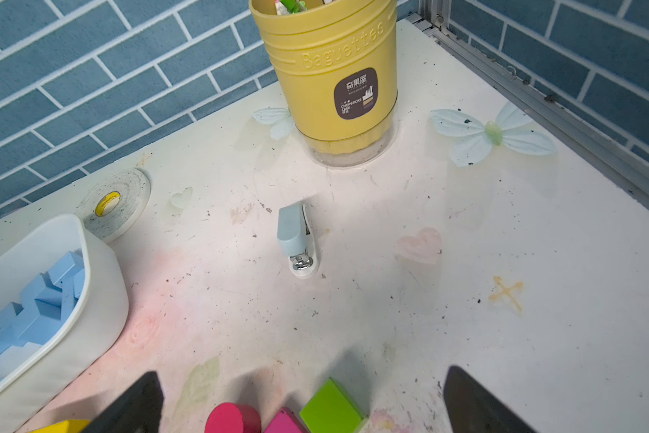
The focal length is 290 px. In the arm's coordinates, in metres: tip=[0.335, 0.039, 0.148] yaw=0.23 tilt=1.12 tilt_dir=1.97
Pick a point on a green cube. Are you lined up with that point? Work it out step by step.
Green cube: at (332, 416)
Where the gripper would land if lowered straight down: (353, 410)
Gap right in the picture ≈ -0.013 m
Gap up in the picture ≈ -0.003 m
Picture right, in the arm's axes = (cos(yaw), sin(yaw)) = (cos(0.23), sin(0.23)) = (0.974, 0.228)
Picture up, in the arm's axes = (-sin(yaw), cos(yaw)) = (-0.228, 0.974)
Move = gap right × picture right + gap up × picture up = -0.013 × (0.974, 0.228) + (-0.003) × (-0.228, 0.974) = (-0.012, -0.006) m
New position = tip + move = (0.335, 0.039) + (-0.012, -0.006) = (0.323, 0.033) m
Distance to move = √((-0.012)² + (-0.006)²) = 0.013 m
Lined up (within 0.02 m)? 0.013 < 0.02, so yes
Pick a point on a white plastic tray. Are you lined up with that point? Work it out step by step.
White plastic tray: at (98, 321)
Where the gripper would land if lowered straight down: (353, 410)
Gap right in the picture ≈ -0.230 m
Gap up in the picture ≈ 0.067 m
Picture right, in the arm's axes = (cos(yaw), sin(yaw)) = (cos(0.23), sin(0.23)) = (0.974, 0.228)
Picture up, in the arm's axes = (-sin(yaw), cos(yaw)) = (-0.228, 0.974)
Move = gap right × picture right + gap up × picture up = -0.230 × (0.974, 0.228) + 0.067 × (-0.228, 0.974) = (-0.239, 0.013) m
New position = tip + move = (0.335, 0.039) + (-0.239, 0.013) = (0.096, 0.052) m
Distance to move = √((-0.239)² + 0.013²) = 0.239 m
Lined up (within 0.02 m)? 0.239 ≥ 0.02, so no
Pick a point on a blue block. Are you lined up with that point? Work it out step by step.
Blue block: at (36, 323)
Where the gripper would land if lowered straight down: (353, 410)
Gap right in the picture ≈ -0.336 m
Gap up in the picture ≈ 0.078 m
Picture right, in the arm's axes = (cos(yaw), sin(yaw)) = (cos(0.23), sin(0.23)) = (0.974, 0.228)
Picture up, in the arm's axes = (-sin(yaw), cos(yaw)) = (-0.228, 0.974)
Move = gap right × picture right + gap up × picture up = -0.336 × (0.974, 0.228) + 0.078 × (-0.228, 0.974) = (-0.345, -0.001) m
New position = tip + move = (0.335, 0.039) + (-0.345, -0.001) = (-0.010, 0.038) m
Distance to move = √((-0.345)² + (-0.001)²) = 0.345 m
Lined up (within 0.02 m)? 0.345 ≥ 0.02, so no
